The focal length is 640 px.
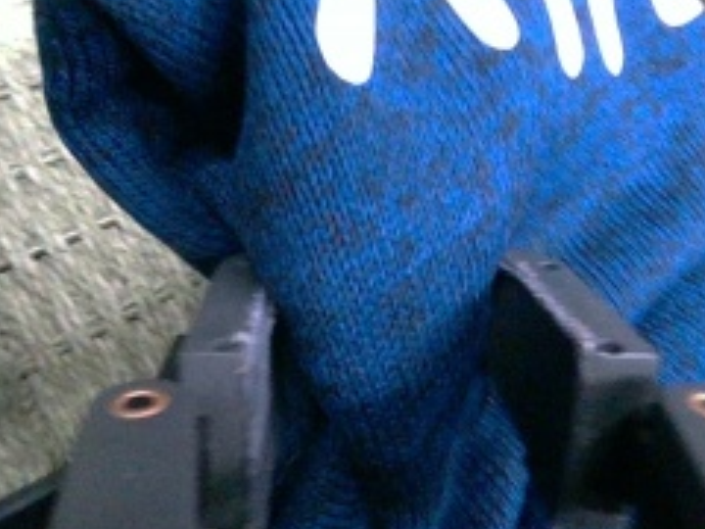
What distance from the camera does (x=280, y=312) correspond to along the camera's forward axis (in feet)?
0.29

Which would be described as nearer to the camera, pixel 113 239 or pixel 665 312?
pixel 665 312

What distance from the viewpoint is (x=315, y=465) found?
3.67 inches

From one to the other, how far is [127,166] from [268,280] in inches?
1.11

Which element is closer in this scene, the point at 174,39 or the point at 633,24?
the point at 174,39

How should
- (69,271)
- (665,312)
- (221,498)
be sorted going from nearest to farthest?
1. (221,498)
2. (665,312)
3. (69,271)

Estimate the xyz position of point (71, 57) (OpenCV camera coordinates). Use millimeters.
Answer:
(-39, -29, 87)

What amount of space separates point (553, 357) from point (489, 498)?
0.094 ft

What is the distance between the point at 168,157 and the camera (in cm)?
9.4

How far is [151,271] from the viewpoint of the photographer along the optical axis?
18.8 centimetres

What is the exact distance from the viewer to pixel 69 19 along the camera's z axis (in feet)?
0.28

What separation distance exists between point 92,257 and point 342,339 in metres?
0.12

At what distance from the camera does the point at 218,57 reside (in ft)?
0.28

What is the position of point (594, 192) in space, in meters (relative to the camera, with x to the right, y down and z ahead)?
(0.042, -0.013, 0.113)

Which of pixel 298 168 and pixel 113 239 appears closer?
pixel 298 168

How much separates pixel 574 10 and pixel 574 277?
0.162 ft

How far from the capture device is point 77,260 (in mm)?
183

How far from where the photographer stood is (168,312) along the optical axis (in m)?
0.19

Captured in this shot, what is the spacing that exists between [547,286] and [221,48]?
0.178 ft

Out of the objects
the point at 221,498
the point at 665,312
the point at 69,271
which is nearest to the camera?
the point at 221,498

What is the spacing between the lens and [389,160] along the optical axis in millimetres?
84

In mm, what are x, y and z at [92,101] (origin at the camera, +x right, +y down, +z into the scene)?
(-38, -24, 91)
